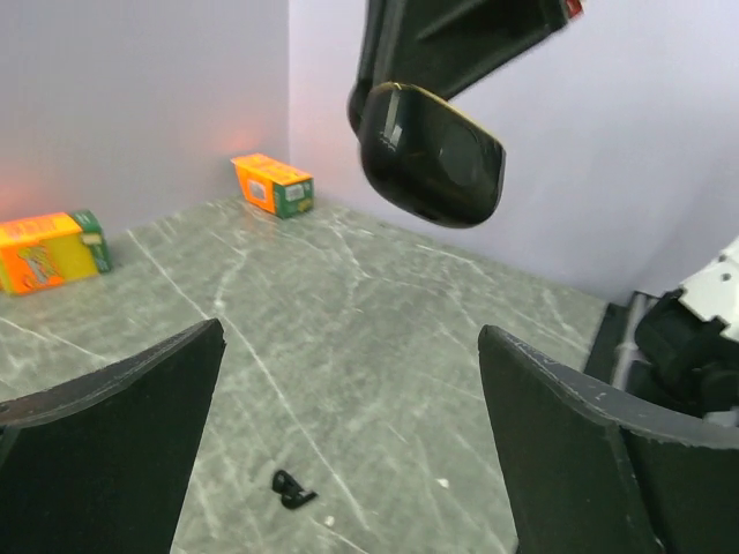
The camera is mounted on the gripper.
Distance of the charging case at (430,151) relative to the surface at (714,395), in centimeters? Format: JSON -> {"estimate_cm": 39.6}
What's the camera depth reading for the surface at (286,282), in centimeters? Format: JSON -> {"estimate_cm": 65.6}
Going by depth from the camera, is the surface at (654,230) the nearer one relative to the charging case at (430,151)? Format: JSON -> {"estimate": false}
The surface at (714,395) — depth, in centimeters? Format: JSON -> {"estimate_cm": 37.9}
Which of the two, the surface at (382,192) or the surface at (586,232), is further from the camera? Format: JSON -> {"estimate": "surface at (586,232)"}
